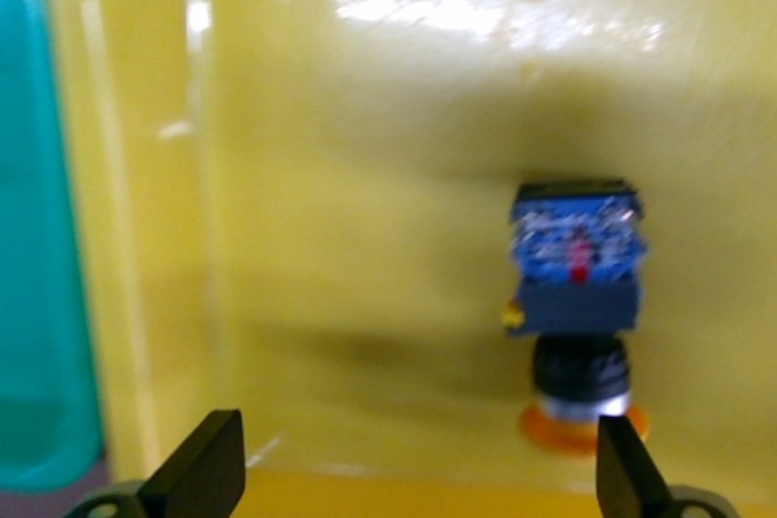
If the frame stays fixed, which way must the picture move to put the yellow-orange button at [576, 276] in the centre, left or right? Answer: left
If the gripper swept sideways toward the yellow-orange button at [576, 276], which of its sides, left or right, would the gripper reach last, as seen from the camera? Answer: right
